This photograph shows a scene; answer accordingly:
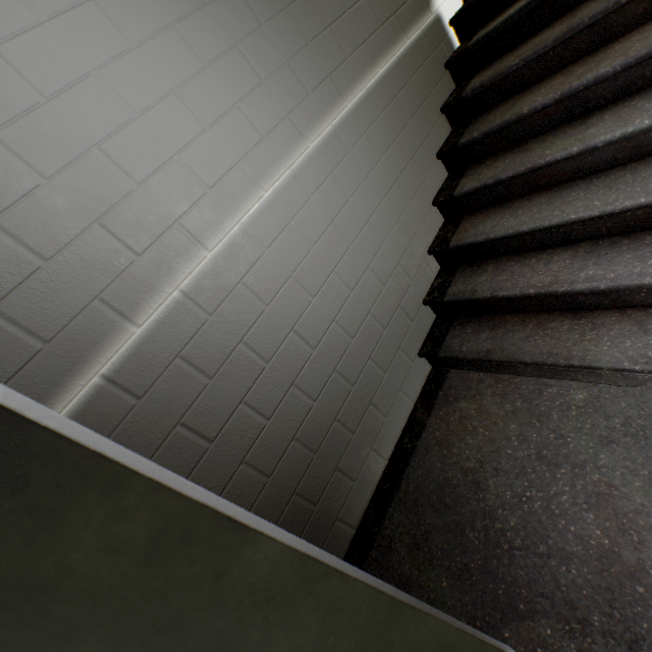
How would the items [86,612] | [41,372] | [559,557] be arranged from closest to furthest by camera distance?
[86,612] < [41,372] < [559,557]

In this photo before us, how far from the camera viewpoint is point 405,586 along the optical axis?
1459mm

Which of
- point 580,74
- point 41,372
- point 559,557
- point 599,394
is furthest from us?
point 580,74

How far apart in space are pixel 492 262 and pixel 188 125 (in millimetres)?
1737

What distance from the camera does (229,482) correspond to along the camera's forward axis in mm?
1380

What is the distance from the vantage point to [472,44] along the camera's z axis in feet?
7.13

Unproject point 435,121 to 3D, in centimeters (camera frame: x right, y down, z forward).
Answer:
(77, -143, 228)

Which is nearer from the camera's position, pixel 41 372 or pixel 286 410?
pixel 41 372

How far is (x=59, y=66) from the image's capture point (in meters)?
1.07

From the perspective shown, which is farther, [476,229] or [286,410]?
[476,229]

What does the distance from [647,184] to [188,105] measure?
193cm

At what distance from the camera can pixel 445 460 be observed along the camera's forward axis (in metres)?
1.72

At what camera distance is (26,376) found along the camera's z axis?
39.7 inches

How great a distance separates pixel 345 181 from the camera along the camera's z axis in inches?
70.3

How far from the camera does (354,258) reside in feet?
5.95

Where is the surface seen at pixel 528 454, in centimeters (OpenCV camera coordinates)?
(92, 59, 149)

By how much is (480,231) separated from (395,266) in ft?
1.74

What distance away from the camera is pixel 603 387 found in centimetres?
147

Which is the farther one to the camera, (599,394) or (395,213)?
(395,213)

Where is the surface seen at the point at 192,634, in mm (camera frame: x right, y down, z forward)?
(-204, 470, 498)

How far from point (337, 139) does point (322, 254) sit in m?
0.64

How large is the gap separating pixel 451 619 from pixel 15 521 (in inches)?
41.2

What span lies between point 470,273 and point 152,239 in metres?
1.75
